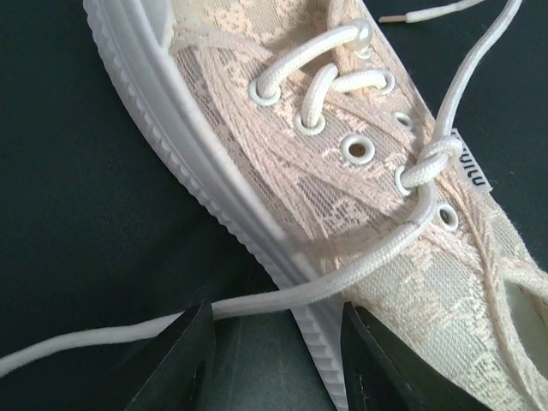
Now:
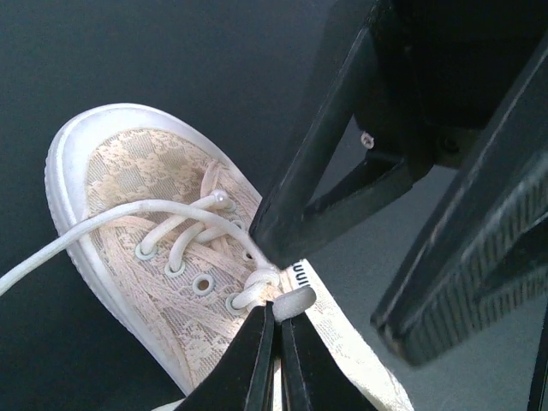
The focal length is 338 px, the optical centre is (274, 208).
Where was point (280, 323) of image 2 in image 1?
on the gripper
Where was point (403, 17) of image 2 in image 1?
out of view
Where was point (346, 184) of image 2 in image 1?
moved
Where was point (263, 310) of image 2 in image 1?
on the gripper
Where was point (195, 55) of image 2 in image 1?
out of view
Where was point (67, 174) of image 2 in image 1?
out of view
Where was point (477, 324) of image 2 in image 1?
on the gripper
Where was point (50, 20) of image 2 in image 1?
out of view
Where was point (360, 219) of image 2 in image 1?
moved
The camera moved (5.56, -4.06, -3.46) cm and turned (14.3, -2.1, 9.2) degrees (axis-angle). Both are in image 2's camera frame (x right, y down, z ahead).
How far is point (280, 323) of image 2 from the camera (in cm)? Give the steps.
In image 1: it moves with the camera, so can't triangulate
Depth by eye ~ 8.3 cm
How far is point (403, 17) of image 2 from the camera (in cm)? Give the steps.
In image 1: out of view, so can't triangulate
Depth by eye ~ 9.1 cm
